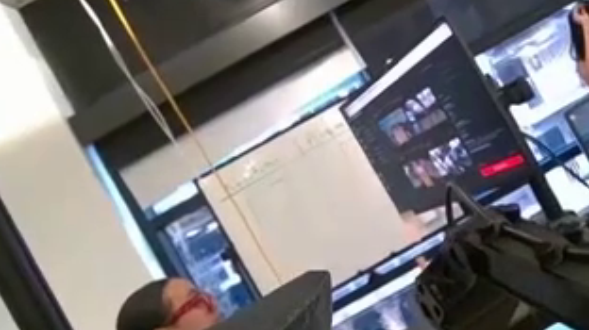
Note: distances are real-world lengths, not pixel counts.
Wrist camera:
**distance from point column 293, row 65 to point column 172, row 97? Reply in plain English.**
Somewhere around 0.71 metres.

**Is the separation between point column 489, row 31 and the camera under 2.5 metres?**
No

**Point column 2, row 144 is how far from the camera? Reply in plain English.**
3.58 metres from the camera.

**What's the range from the camera to point column 293, row 65? Reply in plain English.**
Approximately 3.61 metres.

